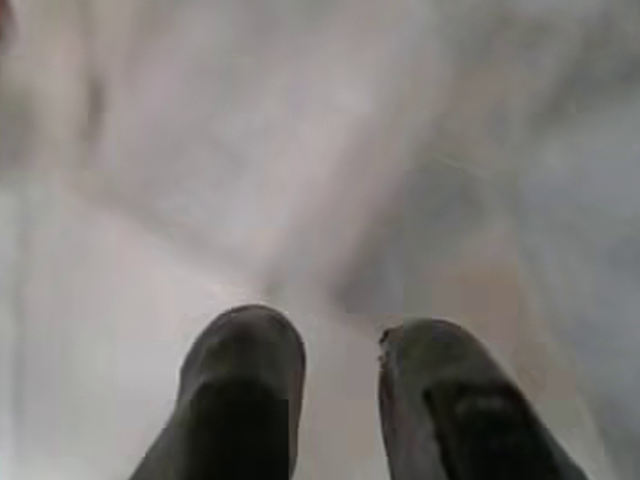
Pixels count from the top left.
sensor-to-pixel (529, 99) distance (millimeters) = 667
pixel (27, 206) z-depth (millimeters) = 603
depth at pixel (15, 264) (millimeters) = 598
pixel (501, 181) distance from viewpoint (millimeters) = 656
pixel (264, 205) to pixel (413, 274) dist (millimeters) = 145
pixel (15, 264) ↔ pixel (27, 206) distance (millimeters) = 50
